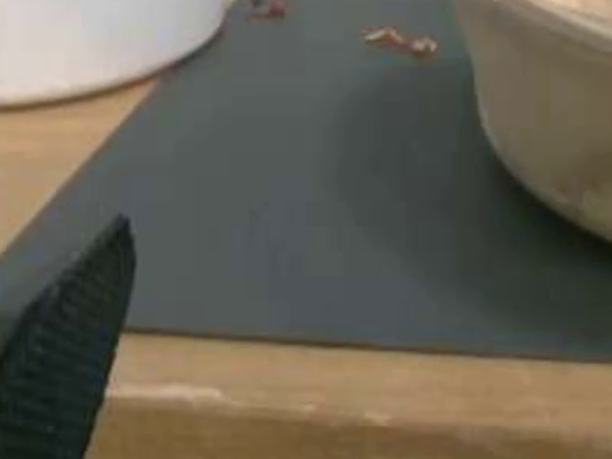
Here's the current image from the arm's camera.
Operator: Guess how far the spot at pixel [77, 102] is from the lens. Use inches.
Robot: 15.7 in
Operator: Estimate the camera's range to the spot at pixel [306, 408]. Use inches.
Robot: 8.3 in
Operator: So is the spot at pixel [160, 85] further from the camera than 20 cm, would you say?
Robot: yes
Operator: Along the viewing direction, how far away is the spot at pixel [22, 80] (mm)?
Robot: 383 mm
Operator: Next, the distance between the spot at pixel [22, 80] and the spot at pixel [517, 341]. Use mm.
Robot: 271 mm
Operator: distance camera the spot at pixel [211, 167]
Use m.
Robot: 0.324 m
